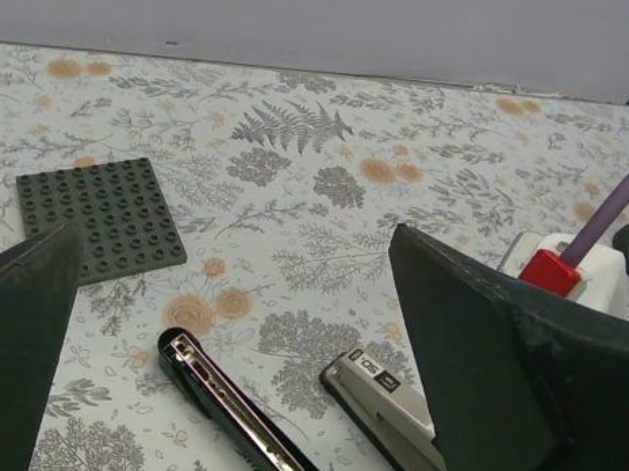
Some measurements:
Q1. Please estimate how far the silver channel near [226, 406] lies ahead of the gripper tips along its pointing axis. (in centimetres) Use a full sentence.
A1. Projected onto the approach axis, the distance from the fingertips to the silver channel near [226, 406] comes to 2.8 centimetres.

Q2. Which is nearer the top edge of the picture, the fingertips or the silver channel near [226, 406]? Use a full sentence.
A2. The fingertips are nearer the top of the picture than the silver channel near [226, 406].

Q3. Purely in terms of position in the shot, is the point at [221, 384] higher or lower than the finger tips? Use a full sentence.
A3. The point at [221, 384] is lower in the shot.

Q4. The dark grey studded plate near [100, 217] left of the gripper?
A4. Yes

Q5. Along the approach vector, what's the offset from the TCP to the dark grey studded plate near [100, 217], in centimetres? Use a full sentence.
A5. In the pointing direction, the distance still to close between the jaws and the dark grey studded plate near [100, 217] is 19.3 centimetres.

